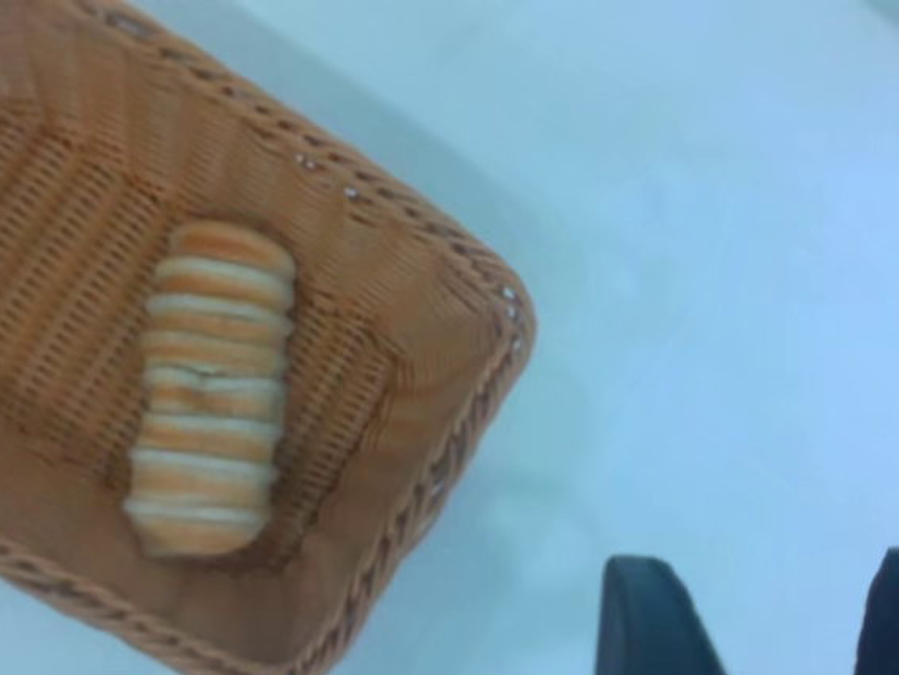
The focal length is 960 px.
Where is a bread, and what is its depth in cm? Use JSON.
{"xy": [220, 324], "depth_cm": 40.0}
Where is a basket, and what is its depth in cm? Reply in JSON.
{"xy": [62, 130], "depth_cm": 44.3}
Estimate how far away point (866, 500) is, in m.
0.49
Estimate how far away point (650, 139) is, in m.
0.49
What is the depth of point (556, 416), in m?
0.47
